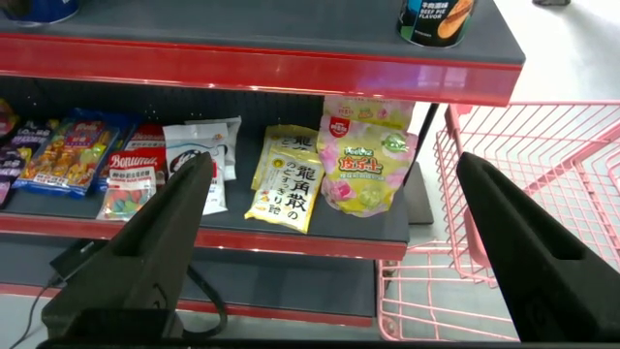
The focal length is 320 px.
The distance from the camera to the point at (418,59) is 11.7 in.
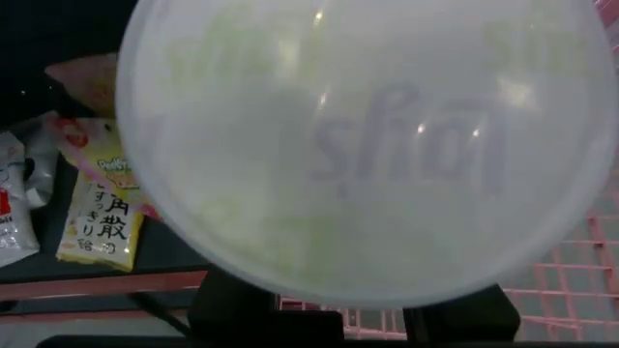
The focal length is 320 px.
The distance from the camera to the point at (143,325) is 34.6 in.
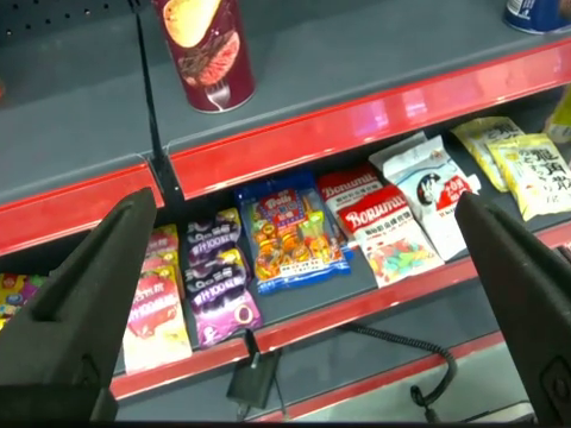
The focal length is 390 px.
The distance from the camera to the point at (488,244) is 4.4 in.
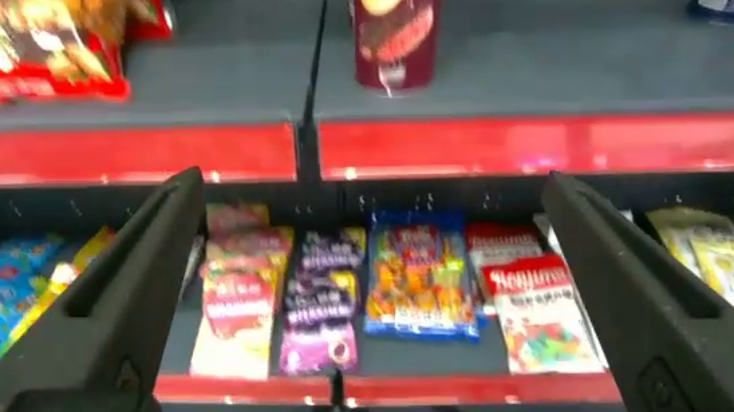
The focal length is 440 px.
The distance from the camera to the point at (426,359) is 24.4 in.
